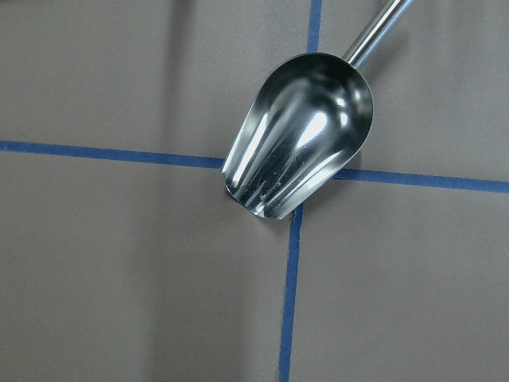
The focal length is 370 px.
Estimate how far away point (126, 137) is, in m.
0.354
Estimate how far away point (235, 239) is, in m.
0.342
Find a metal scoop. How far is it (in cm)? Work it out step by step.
Pixel: (306, 125)
Edges: (272, 73), (369, 127)
Apparent size = √((369 - 272)² + (127 - 73)²) = 111 px
Actual size ≈ 9.3 cm
Distance from the camera = focal length × actual size / apparent size = 370 × 9.3 / 111 = 31.0 cm
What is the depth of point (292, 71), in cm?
31.0
